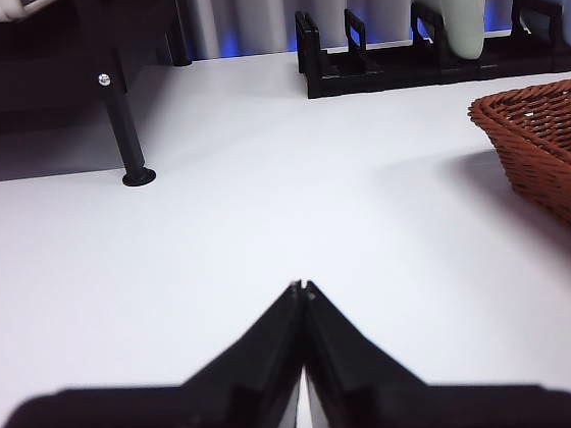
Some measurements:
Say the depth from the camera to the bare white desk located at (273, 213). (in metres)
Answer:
0.361 metres
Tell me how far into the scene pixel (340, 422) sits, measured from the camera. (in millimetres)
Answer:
76 millimetres
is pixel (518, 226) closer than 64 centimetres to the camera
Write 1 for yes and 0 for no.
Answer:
1
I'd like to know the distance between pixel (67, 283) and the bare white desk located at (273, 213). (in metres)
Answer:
0.150 metres
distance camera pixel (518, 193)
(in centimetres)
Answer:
35.1 centimetres
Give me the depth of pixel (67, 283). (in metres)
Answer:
0.313 metres
